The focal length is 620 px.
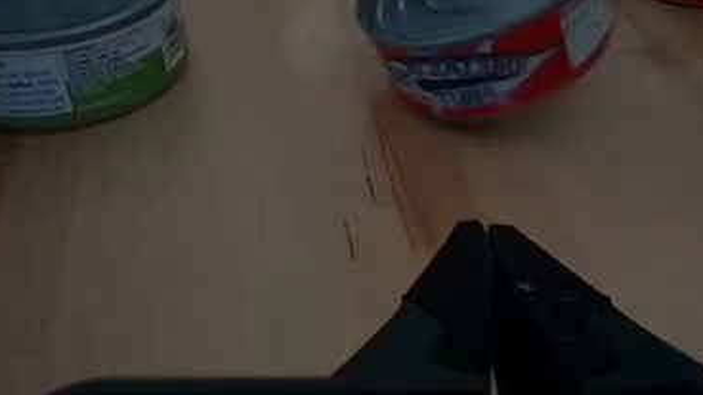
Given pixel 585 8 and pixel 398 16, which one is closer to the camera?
pixel 585 8

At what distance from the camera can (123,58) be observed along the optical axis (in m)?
0.201

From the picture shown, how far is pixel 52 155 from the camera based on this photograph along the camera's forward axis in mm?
198

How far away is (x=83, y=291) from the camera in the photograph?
16.2 centimetres

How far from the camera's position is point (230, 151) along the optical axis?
0.657ft

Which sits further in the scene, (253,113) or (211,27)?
(211,27)

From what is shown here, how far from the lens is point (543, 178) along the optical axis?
192 mm

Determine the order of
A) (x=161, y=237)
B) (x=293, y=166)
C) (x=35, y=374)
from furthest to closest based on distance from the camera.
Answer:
(x=293, y=166)
(x=161, y=237)
(x=35, y=374)

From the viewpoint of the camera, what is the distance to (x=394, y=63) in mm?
199

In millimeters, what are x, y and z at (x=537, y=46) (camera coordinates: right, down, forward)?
(56, -45, 178)

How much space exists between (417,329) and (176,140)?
0.153 m

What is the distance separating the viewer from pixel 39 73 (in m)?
0.192

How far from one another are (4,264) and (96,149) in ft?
0.150

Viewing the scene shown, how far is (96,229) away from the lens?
6.95 inches

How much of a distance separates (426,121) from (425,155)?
0.063 ft

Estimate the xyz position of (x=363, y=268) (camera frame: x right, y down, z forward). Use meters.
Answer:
(0.004, 0.018, 0.166)

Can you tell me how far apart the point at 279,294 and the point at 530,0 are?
0.368 ft
